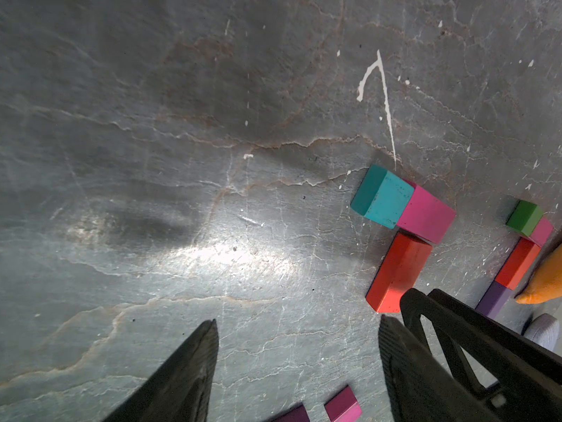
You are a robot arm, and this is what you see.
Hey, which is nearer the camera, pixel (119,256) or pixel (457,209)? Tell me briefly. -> That would be pixel (119,256).
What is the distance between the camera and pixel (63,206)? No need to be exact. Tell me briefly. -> Around 10 cm.
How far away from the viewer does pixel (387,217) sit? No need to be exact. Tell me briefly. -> 14 cm, roughly.
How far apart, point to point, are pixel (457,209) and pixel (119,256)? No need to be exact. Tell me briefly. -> The distance is about 24 cm.
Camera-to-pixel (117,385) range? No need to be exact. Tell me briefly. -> The depth is 14 cm.
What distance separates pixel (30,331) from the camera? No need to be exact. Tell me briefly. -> Depth: 11 cm.
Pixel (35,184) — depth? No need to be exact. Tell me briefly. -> Close to 9 cm.
